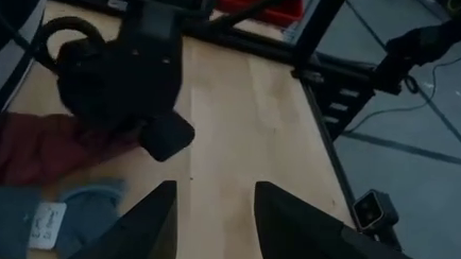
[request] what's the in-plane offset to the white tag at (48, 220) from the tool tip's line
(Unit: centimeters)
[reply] left: 15.2; down: 14.4
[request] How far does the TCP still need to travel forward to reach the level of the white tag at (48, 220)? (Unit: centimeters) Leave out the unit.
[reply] 20.5
